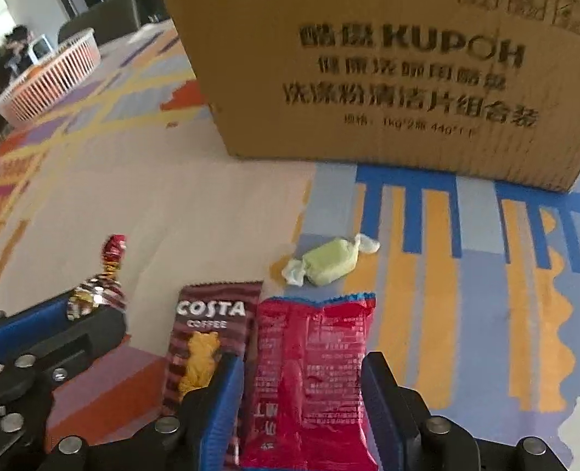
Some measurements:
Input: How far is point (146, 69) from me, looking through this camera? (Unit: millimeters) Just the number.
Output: 418
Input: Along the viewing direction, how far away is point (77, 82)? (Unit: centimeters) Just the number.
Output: 49
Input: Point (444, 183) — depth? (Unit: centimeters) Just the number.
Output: 19
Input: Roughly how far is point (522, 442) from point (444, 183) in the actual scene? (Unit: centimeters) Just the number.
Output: 16
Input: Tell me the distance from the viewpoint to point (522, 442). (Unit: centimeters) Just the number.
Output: 6
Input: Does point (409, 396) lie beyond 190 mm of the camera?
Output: Nope
